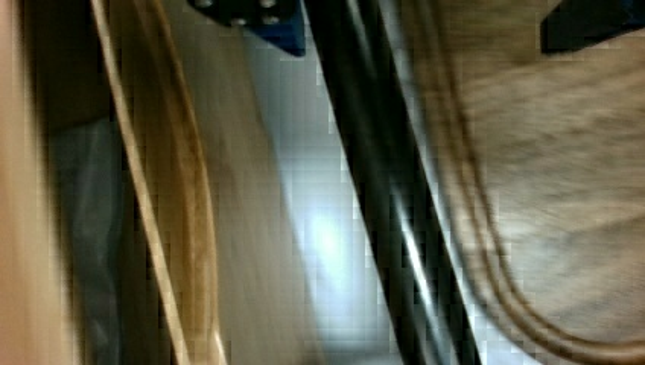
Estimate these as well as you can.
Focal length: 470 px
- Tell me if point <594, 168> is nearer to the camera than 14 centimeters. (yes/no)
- No.
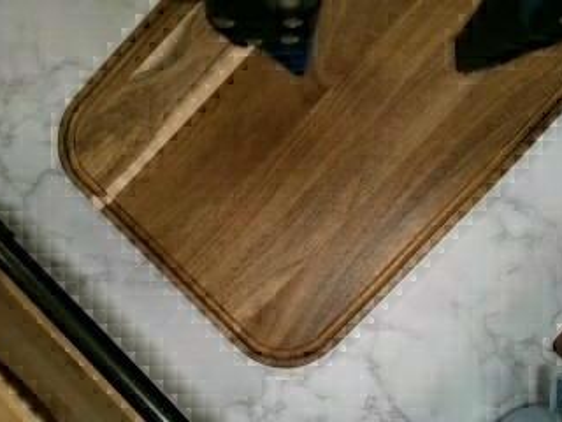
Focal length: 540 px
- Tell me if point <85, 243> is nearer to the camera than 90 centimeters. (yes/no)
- Yes.
